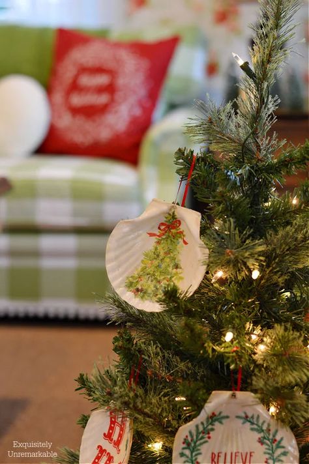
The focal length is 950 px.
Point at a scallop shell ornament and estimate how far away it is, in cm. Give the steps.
Position in the image: (156, 255)
Opposite edges: (118, 294), (196, 212)
Size in the image = sqrt((196 - 118)**2 + (294 - 212)**2) = 113 px
Real size ~ 13.5 cm
Distance = focal length * real size / size in the image = 950 * 13.5 / 113 = 113.5 cm
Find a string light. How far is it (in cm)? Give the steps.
Position in the image: (244, 66)
Opposite edges: (233, 53), (255, 79)
Size in the image = sqrt((255 - 233)**2 + (79 - 53)**2) = 34 px
Real size ~ 4.0 cm
Distance = focal length * real size / size in the image = 950 * 4.0 / 34 = 111.8 cm
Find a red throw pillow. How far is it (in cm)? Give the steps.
Position in the image: (103, 94)
Opposite edges: (64, 152), (137, 43)
Size in the image = sqrt((137 - 64)**2 + (152 - 43)**2) = 131 px
Real size ~ 39.8 cm
Distance = focal length * real size / size in the image = 950 * 39.8 / 131 = 288.6 cm
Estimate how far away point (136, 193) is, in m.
2.484
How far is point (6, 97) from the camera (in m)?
2.898
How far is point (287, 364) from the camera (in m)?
1.038
